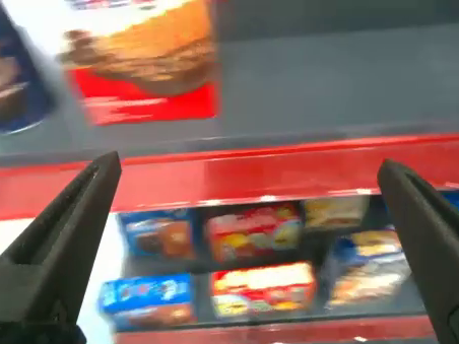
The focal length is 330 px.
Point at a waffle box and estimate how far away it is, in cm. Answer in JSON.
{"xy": [137, 57], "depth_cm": 20.2}
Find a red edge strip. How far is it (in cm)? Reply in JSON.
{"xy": [386, 328], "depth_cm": 55.2}
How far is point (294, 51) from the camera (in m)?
0.290
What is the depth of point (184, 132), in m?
0.234
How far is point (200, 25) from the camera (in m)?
0.190
